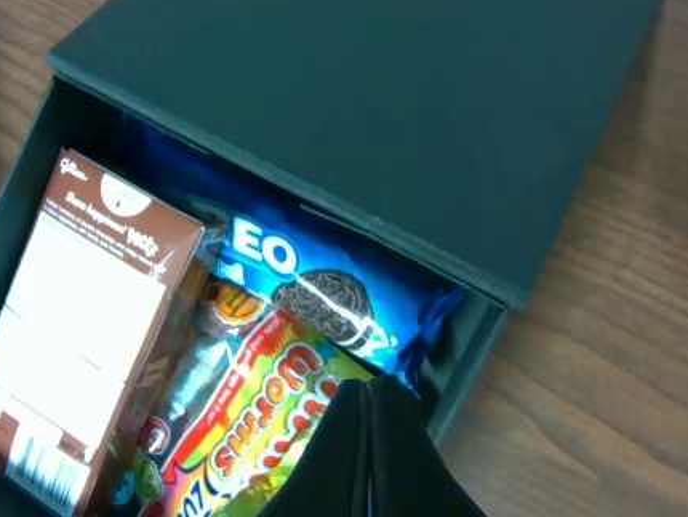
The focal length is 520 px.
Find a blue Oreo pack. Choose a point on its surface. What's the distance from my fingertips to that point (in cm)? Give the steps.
Where the fingertips would meet: at (360, 417), depth ≈ 9.5 cm
Blue Oreo pack: at (378, 303), depth ≈ 20.5 cm
Forward = object depth − fingertip depth = 20.5 − 9.5 = 11.0 cm
Right of the fingertips ≈ 0.7 cm
Down from the fingertips ≈ -0.5 cm
Straight-line distance = √(forward² + right² + down²) = √(11.0² + 0.7² + (-0.5)²) = 11.0 cm
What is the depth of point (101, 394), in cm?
21.3
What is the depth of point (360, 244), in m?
0.21
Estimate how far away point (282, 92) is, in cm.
19.4
